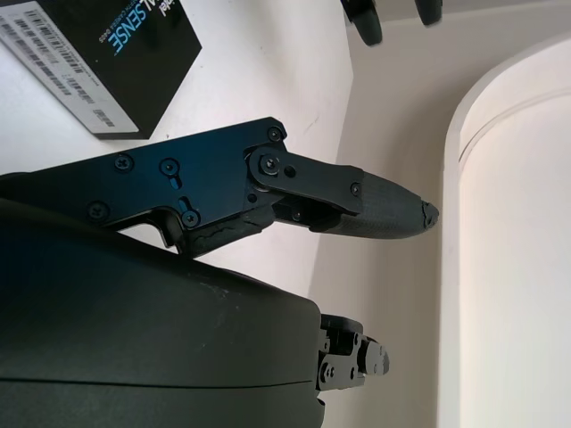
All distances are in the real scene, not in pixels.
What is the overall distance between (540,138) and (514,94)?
0.108m

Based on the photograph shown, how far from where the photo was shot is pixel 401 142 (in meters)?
0.811

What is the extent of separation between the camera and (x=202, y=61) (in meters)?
0.298

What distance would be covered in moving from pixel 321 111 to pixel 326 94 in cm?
3.9

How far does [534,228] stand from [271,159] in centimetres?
70.7

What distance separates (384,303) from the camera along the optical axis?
658mm

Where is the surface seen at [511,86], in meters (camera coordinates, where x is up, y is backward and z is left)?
(0.265, -0.719, -0.453)

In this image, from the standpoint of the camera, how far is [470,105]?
0.678 m

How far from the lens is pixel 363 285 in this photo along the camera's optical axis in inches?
26.93

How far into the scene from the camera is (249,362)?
0.073 m

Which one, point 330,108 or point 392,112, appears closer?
point 330,108

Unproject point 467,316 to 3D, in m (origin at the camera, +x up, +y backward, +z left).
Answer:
(-0.177, -0.609, -0.306)

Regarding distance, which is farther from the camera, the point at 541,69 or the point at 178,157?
the point at 541,69

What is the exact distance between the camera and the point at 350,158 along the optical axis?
829 mm

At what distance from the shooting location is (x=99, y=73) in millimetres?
169

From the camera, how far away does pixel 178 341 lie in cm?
6.2

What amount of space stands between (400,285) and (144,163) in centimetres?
65.1

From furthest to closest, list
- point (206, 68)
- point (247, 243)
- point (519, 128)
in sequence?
1. point (519, 128)
2. point (247, 243)
3. point (206, 68)

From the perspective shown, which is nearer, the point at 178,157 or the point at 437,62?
the point at 178,157

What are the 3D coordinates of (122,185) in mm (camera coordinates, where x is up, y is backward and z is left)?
(6, -73, 36)

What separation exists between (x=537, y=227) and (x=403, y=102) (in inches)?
16.31

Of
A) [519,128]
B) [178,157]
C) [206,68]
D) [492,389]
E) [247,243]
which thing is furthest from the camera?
[519,128]

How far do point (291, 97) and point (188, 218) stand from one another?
1.437 ft
